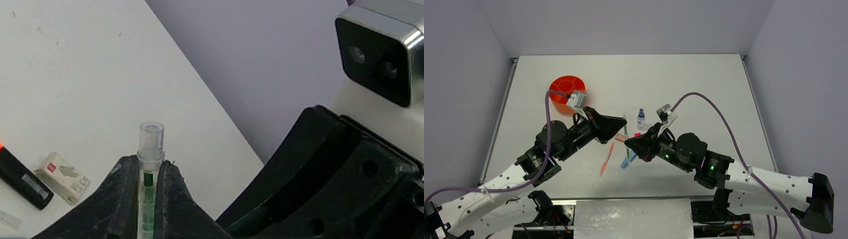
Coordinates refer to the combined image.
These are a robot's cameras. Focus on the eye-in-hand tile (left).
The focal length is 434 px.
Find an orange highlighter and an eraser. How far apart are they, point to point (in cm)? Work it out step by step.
Orange highlighter: at (3, 166), depth ≈ 42.8 cm
Eraser: at (65, 177), depth ≈ 46.4 cm
Gap in the image plane ≈ 5.5 cm
Depth gap = 46.4 - 42.8 = 3.6 cm
Total distance = √(gap in the image plane² + depth gap²) = √(5.5² + 3.6²) = 6.6 cm
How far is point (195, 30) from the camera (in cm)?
79.9
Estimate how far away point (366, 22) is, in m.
0.185
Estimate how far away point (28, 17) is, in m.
0.572
